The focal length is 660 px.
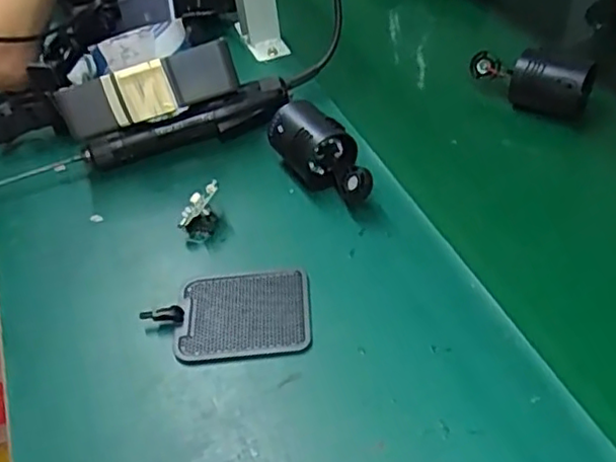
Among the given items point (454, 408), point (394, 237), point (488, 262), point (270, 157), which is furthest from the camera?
point (488, 262)

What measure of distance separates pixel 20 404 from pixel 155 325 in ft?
0.345

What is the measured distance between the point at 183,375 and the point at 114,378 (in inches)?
2.05

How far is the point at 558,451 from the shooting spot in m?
0.400

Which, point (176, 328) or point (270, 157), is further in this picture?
point (270, 157)

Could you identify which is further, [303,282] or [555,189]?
[555,189]

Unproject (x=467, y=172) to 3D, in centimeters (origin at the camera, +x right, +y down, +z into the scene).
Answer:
(17.3, -6.3, 71.4)

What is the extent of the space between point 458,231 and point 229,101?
11.04 inches

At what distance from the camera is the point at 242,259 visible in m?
0.535

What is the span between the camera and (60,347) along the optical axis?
0.496 metres

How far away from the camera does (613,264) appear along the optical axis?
2.188ft

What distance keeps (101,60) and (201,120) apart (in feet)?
0.343

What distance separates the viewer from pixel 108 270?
548mm

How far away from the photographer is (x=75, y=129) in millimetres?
596

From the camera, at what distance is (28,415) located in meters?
0.460

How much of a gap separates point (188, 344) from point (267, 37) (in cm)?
43.4

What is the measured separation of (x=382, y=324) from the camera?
481 millimetres

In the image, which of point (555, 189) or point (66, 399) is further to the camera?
point (555, 189)

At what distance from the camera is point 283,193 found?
0.601 metres

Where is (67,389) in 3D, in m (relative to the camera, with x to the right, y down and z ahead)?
(-0.171, 0.113, 0.473)

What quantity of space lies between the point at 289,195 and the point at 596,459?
1.070 ft

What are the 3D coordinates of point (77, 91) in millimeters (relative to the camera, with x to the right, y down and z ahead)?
(-201, -121, 579)

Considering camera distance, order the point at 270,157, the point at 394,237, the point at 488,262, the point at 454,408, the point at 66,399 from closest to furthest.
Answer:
1. the point at 454,408
2. the point at 66,399
3. the point at 394,237
4. the point at 270,157
5. the point at 488,262
